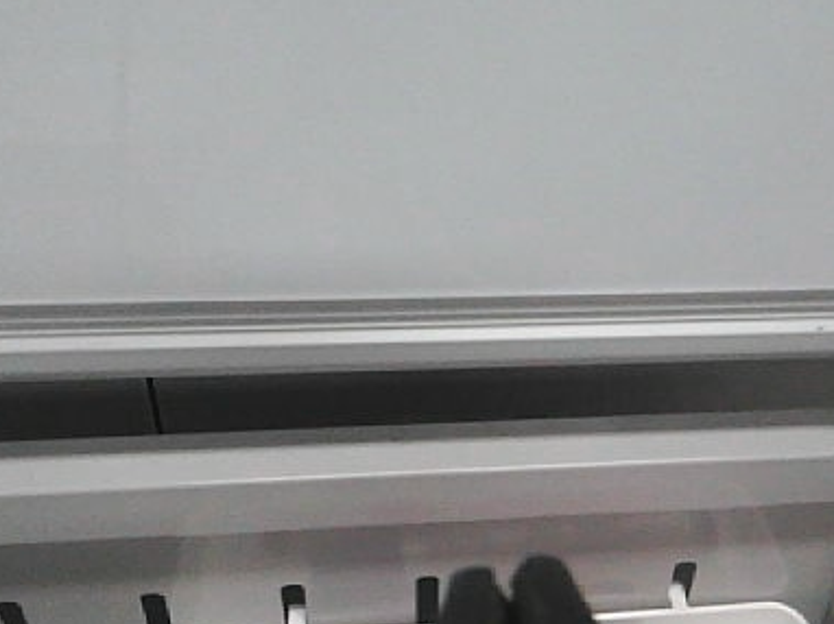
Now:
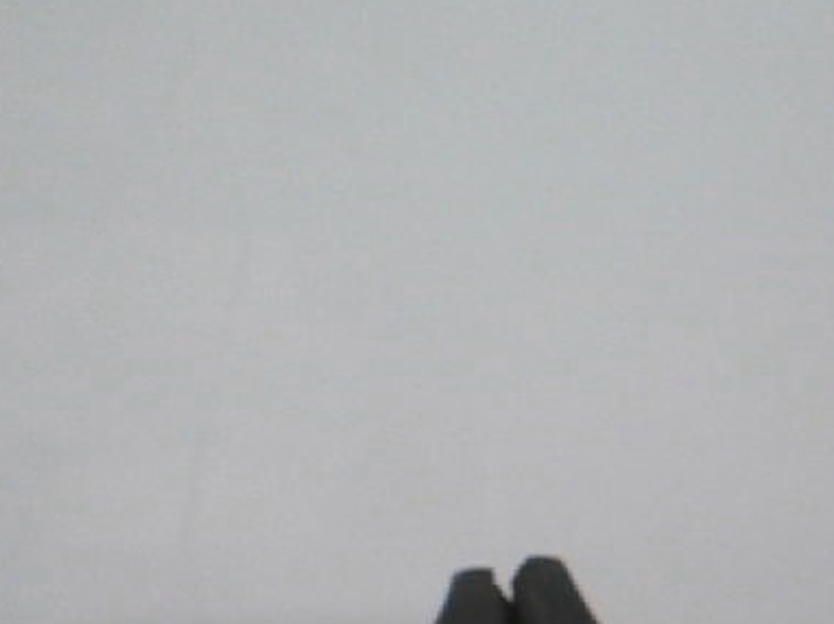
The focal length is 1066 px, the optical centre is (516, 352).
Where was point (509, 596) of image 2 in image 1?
on the gripper
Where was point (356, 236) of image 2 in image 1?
out of view
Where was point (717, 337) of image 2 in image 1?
out of view
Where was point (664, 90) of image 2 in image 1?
out of view
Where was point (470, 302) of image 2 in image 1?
out of view
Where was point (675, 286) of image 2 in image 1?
out of view
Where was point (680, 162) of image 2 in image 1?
out of view
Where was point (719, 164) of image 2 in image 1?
out of view
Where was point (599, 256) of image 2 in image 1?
out of view
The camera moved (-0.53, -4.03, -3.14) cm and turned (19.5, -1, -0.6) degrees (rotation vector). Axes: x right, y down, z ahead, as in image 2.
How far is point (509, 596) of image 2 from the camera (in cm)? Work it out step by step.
Same point in image 1: it moves with the camera, so can't triangulate
Estimated depth ≈ 10.9 cm
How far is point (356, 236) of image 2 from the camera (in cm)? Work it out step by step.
Same point in image 1: out of view, so can't triangulate
Estimated depth ≈ 29.6 cm
